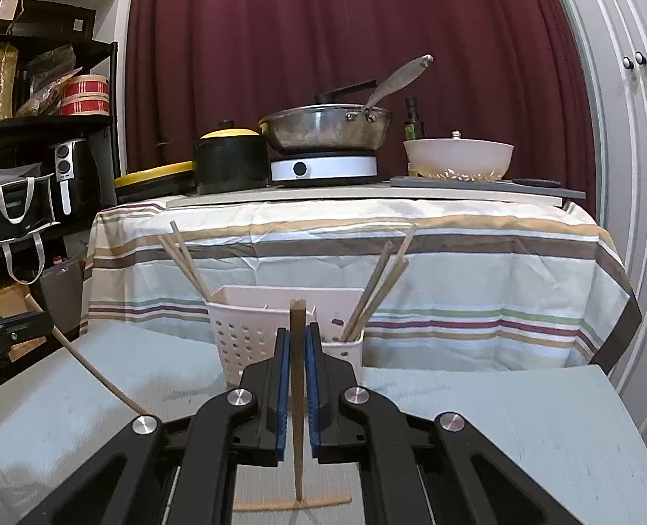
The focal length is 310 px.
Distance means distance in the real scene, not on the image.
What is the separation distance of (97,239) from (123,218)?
13.6cm

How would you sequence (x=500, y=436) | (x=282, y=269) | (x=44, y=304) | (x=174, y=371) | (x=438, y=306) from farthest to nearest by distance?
(x=44, y=304)
(x=282, y=269)
(x=438, y=306)
(x=174, y=371)
(x=500, y=436)

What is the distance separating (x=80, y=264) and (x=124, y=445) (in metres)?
1.111

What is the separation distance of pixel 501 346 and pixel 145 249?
31.03 inches

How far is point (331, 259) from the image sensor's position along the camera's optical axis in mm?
519

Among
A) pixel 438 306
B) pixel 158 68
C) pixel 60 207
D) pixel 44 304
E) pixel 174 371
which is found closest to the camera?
pixel 174 371

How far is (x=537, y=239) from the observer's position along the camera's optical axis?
40.5 cm

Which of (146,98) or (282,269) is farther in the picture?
(146,98)

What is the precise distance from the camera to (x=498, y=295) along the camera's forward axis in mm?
452

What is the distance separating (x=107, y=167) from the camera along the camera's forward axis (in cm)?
96.2

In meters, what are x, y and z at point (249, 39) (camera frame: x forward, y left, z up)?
(0.929, 0.265, 0.866)

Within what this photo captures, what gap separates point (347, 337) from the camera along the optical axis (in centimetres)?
32.7

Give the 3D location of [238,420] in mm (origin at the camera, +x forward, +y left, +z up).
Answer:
(67, 20, -40)

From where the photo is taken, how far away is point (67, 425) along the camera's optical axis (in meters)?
0.273

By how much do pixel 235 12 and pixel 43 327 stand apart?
1.309m

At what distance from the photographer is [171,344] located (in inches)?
20.21

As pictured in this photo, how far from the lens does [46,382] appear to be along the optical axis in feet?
1.134

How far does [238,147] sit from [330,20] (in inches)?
25.09

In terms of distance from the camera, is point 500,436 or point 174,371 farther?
point 174,371

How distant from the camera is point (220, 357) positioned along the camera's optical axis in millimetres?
375

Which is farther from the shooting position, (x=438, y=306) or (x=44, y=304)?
(x=44, y=304)

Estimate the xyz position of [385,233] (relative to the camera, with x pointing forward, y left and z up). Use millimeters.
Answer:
(482, -100, 46)

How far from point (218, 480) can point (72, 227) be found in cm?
115.3
